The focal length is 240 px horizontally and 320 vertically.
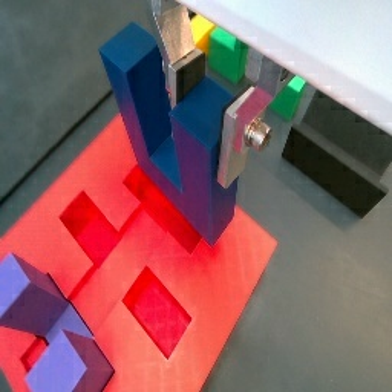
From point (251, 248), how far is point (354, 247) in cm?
14.9

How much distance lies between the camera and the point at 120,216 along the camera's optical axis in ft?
0.85

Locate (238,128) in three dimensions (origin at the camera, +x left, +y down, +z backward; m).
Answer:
(-0.023, -0.025, -0.116)

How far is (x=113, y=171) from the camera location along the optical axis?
282 millimetres

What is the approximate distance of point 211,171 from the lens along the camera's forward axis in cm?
14.1

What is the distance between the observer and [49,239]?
25.3cm

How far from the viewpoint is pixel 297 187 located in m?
0.33

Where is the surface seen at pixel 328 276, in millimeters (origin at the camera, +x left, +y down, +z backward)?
(-162, 70, -281)

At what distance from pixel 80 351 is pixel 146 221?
119 millimetres

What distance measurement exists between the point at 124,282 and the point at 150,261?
32mm

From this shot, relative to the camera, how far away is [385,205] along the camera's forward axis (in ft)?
1.02

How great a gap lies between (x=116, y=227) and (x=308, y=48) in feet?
0.75

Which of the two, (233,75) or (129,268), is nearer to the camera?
(129,268)

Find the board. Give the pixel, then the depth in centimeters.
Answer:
(213, 291), 22.8 centimeters

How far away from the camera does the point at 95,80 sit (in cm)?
38.7

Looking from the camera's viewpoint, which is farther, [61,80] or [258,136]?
[61,80]

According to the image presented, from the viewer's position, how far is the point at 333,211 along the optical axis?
0.31m

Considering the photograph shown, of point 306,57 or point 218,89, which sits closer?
point 306,57
